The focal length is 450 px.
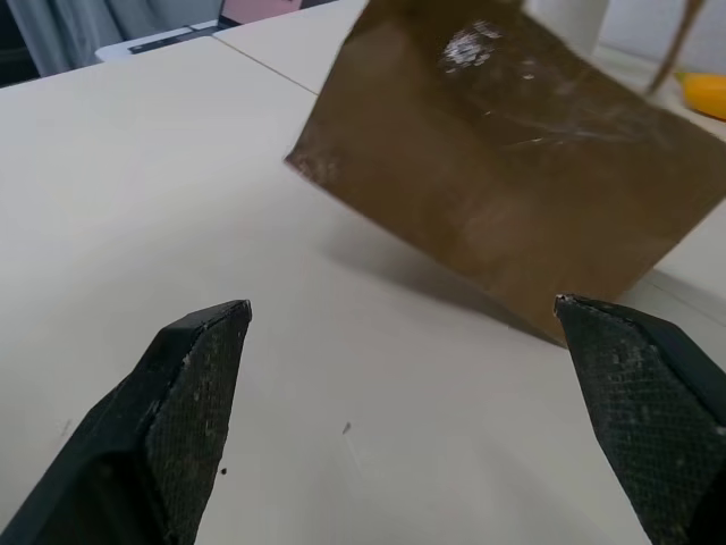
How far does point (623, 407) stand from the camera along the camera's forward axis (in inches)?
3.01

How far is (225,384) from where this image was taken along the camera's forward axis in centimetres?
8.6

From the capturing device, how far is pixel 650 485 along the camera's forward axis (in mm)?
69

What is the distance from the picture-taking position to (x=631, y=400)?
7.4 cm

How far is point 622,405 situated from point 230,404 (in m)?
0.073

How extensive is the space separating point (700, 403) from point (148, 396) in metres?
0.076

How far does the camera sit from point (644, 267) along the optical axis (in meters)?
0.249

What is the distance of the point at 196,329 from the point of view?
0.255ft

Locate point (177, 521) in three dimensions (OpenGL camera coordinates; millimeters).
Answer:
(-27, -37, -65)

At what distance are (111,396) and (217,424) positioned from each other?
21 millimetres

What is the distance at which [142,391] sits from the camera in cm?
6.4

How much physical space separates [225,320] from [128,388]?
26mm

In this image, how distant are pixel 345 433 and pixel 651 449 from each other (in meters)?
0.167

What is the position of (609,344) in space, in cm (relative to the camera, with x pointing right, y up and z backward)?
(4.6, -1.3, -8.1)

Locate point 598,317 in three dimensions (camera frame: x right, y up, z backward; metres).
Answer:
(0.046, -0.008, -0.085)

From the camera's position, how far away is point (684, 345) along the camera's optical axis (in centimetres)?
7.0

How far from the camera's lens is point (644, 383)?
0.071 meters
